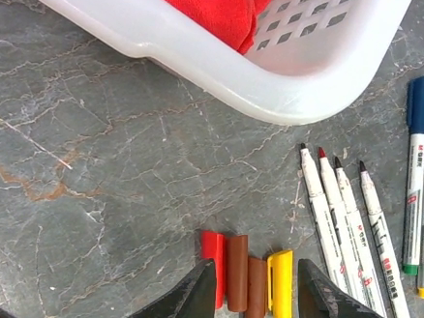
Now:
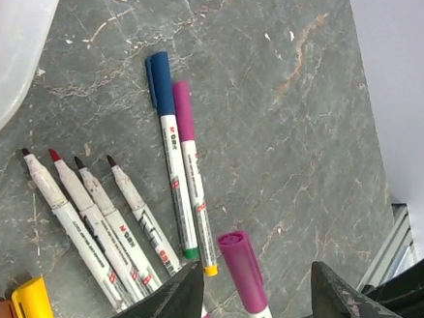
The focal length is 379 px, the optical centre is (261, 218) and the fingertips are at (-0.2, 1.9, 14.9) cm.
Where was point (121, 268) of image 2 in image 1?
[351, 263]
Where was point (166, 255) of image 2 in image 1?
[389, 264]
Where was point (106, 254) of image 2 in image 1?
[341, 247]
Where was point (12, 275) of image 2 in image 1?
[270, 243]
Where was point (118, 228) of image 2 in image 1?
[356, 227]
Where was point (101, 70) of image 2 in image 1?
[369, 87]
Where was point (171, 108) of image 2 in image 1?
[423, 128]
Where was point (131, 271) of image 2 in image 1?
[358, 268]
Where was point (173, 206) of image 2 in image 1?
[404, 220]
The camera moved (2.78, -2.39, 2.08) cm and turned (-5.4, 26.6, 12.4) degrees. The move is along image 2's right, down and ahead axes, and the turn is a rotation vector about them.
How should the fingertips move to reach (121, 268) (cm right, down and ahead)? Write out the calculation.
Match in image 1: (351, 263)
Lens distortion: small
Corrected for the turn = (351, 263) rotated by (5.4, -26.6, -12.4) degrees = (177, 226)
Disparity in x = 177 - 121 = 56 px
Pixels from centre = 177 - 261 = -84 px
Depth = (focal length · move right - pixels from centre · move ahead) / disparity = (379 · 2.78 - (-84) · 2.08) / 56 = (1053.62 - (-174.72)) / 56 = 1228.34 / 56 = 21.9 cm
Right of the camera = (x - centre x) · depth / focal length = (121 - 261) · 21.9 / 379 = -8.1 cm
Down from the camera = (y - centre y) · depth / focal length = (268 - 218) · 21.9 / 379 = 2.9 cm
From the fingertips = (right, down, depth) - fingertips = (-8.1, 2.9, 21.9) - (-0.2, 1.9, 14.9) = (-7.9, 1.0, 7.0) cm
Between the fingers? no
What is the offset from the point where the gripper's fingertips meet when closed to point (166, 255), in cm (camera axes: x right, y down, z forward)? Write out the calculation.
Match in image 1: (389, 264)
Lens distortion: small
Corrected for the turn = (389, 264) rotated by (5.4, -26.6, -12.4) degrees = (212, 218)
Disparity in x = 212 - 166 = 46 px
Pixels from centre = 212 - 261 = -49 px
Depth = (focal length · move right - pixels from centre · move ahead) / disparity = (379 · 2.78 - (-49) · 2.08) / 46 = (1053.62 - (-101.92)) / 46 = 1155.54 / 46 = 25.1 cm
Right of the camera = (x - centre x) · depth / focal length = (166 - 261) · 25.1 / 379 = -6.3 cm
Down from the camera = (y - centre y) · depth / focal length = (255 - 218) · 25.1 / 379 = 2.5 cm
From the fingertips = (right, down, depth) - fingertips = (-6.3, 2.5, 25.1) - (-0.2, 1.9, 14.9) = (-6.1, 0.6, 10.2) cm
Between the fingers? no
